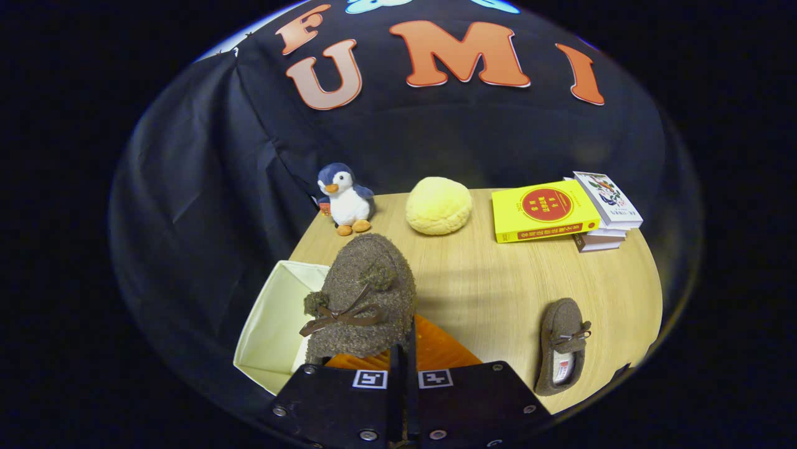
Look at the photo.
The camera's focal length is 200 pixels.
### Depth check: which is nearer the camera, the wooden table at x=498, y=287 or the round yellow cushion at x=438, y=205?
The closer one is the wooden table.

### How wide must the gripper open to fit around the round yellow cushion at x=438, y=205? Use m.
0.160 meters or so.

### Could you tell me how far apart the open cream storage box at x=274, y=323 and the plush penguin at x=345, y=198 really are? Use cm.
Roughly 40.5 centimeters.

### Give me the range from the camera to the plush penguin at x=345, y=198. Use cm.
The depth is 54.4 centimeters.

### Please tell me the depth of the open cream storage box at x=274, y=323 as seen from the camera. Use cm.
The camera is 28.5 centimeters from the open cream storage box at x=274, y=323.

